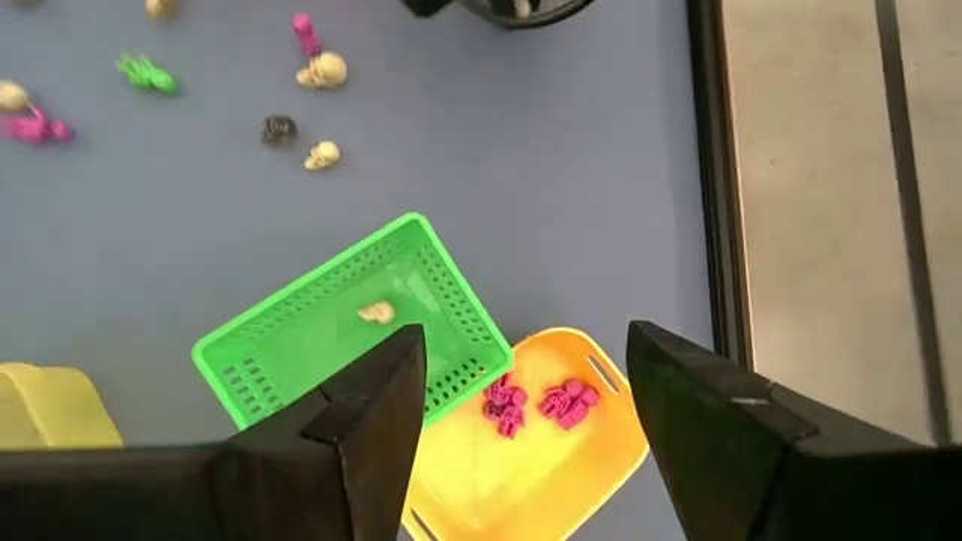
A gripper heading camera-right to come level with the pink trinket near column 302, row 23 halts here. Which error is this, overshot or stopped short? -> overshot
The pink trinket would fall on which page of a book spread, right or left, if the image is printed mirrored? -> right
